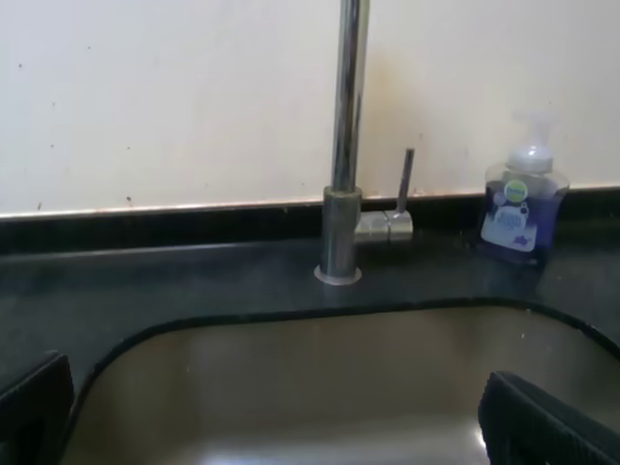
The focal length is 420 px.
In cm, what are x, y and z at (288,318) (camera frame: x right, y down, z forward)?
(-1.9, 7.4, 36.4)

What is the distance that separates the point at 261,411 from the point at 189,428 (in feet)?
0.225

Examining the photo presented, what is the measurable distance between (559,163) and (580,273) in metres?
0.149

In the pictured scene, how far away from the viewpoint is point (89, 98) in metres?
0.392

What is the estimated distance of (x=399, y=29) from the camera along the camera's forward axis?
1.380 feet

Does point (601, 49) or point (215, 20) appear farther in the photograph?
point (601, 49)

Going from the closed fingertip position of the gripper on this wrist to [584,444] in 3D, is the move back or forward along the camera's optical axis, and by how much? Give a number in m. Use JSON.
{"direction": "back", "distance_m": 0.027}

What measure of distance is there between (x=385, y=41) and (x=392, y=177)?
14.2 centimetres

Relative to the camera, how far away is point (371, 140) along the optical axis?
1.524ft

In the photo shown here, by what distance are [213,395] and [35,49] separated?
14.02 inches

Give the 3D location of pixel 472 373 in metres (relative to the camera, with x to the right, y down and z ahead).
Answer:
(0.156, 0.137, 0.420)

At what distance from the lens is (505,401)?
91 millimetres

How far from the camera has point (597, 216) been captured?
54.6cm

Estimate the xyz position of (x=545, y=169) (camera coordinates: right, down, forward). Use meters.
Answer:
(0.228, -0.061, 0.430)

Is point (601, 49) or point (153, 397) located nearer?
point (153, 397)

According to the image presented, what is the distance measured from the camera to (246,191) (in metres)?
0.461

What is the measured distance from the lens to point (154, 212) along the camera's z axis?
0.443 m

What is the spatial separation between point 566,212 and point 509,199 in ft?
0.486

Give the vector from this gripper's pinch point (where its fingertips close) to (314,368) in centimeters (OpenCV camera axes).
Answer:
(1.1, 9.0, 29.2)

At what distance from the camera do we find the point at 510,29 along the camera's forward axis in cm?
44.2

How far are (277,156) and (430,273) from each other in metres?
0.197

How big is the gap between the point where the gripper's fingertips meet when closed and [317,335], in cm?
28.4

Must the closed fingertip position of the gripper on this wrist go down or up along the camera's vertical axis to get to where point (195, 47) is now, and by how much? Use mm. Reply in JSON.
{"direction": "up", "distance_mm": 210}

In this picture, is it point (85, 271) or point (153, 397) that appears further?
point (85, 271)

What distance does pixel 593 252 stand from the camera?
47.9cm
